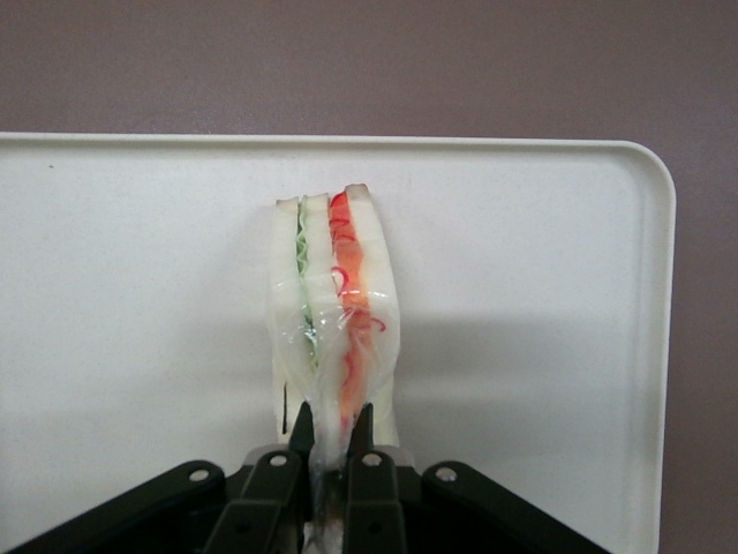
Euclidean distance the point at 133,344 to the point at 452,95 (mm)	211
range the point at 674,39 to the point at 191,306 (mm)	300
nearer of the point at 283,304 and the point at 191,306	point at 283,304
